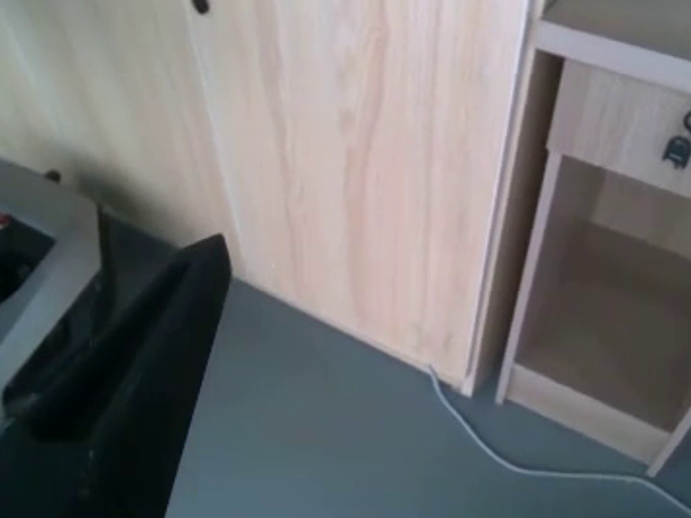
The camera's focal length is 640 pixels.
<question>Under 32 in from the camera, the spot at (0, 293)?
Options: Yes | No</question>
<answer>No</answer>
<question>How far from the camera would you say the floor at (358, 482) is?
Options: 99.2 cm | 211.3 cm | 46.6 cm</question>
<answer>99.2 cm</answer>
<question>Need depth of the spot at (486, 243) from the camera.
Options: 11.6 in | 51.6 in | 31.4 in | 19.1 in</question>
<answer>31.4 in</answer>
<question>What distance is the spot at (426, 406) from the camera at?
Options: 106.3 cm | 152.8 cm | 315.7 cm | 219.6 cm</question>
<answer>106.3 cm</answer>
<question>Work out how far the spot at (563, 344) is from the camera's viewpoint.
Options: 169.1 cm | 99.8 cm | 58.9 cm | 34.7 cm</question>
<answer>99.8 cm</answer>
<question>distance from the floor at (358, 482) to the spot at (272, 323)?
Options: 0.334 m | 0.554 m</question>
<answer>0.334 m</answer>
